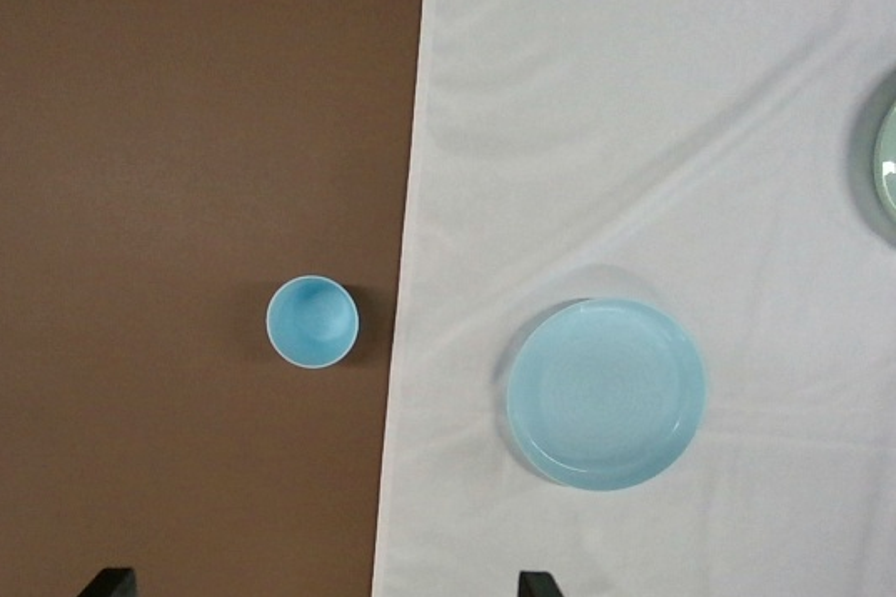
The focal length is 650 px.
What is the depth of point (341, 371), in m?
0.624
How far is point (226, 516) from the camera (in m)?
0.650
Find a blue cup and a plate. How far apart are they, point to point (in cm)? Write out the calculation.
Blue cup: pixel (312, 316), depth ≈ 61.3 cm
Plate: pixel (608, 381), depth ≈ 61.0 cm
Offset across the image ≈ 28.6 cm
Depth offset = 61.3 - 61.0 = 0.3 cm
Total distance = √(offset across the image² + depth offset²) = √(28.6² + 0.3²) = 28.6 cm
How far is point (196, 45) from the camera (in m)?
0.581
